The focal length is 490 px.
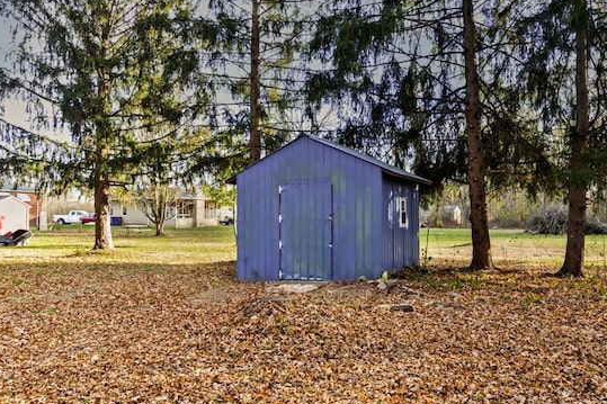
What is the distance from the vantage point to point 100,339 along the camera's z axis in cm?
624

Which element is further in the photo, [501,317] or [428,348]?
[501,317]

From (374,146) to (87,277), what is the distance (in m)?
7.77

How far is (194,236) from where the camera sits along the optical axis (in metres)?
31.1

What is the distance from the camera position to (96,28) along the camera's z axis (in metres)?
17.0

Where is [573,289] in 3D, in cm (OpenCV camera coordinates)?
(495, 161, 895)

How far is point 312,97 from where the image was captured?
43.3ft

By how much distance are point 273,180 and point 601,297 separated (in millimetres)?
6767

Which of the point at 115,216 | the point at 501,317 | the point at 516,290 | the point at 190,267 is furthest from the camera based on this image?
the point at 115,216

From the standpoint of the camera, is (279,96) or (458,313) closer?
(458,313)

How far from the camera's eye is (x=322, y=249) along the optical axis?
1071 cm

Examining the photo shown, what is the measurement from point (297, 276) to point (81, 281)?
469 cm

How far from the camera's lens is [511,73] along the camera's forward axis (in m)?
11.8

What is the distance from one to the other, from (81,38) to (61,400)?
15.0 m

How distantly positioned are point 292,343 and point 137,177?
1333 cm

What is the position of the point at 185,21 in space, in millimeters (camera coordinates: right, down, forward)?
(-3476, -5308, 14562)

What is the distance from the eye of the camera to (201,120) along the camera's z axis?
612 inches

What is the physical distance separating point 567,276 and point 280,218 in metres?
6.36

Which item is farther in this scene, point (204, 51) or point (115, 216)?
point (115, 216)

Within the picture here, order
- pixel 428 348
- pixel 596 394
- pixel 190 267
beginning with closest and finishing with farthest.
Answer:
pixel 596 394 < pixel 428 348 < pixel 190 267

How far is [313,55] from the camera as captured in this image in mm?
12987

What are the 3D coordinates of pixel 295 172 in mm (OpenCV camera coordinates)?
(-171, -652, 10990)

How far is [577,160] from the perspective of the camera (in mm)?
9493
